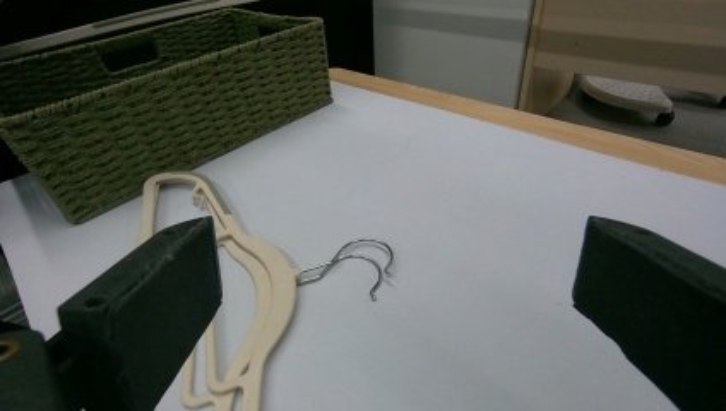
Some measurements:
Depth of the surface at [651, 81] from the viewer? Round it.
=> The surface at [651, 81] sits about 118 cm away.
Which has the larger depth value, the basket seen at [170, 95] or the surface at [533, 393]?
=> I'd go with the basket seen at [170, 95].
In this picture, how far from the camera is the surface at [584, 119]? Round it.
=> The depth is 166 cm.
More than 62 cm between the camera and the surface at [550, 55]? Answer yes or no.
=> yes
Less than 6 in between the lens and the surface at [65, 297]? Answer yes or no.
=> no
